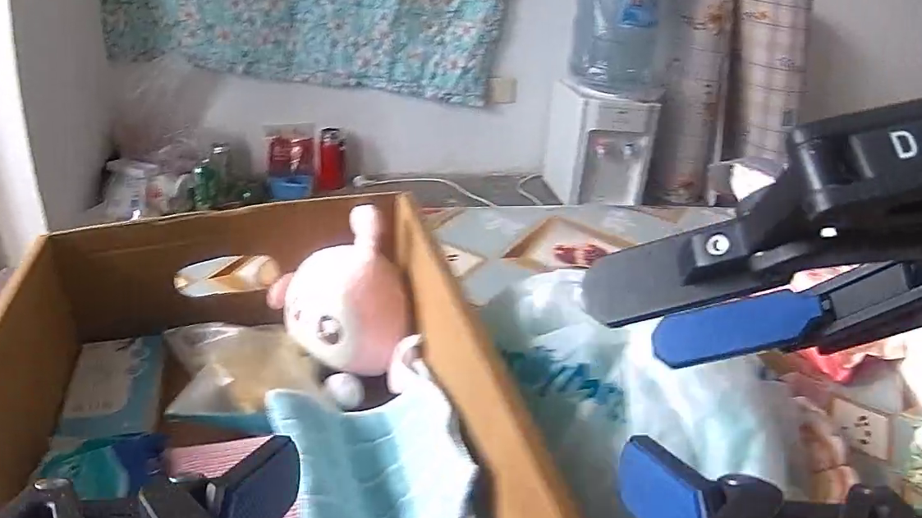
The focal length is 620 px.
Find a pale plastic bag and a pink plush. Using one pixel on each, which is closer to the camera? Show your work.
Pale plastic bag: pixel (593, 385), depth ≈ 32.6 cm
Pink plush: pixel (346, 300), depth ≈ 40.7 cm
Compare the depths: 32.6 < 40.7
Closer to the camera: pale plastic bag
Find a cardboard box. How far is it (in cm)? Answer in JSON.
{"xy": [86, 285], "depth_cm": 43.7}
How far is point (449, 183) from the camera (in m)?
2.035
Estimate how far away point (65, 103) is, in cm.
143.9
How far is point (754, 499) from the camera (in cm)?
8.8
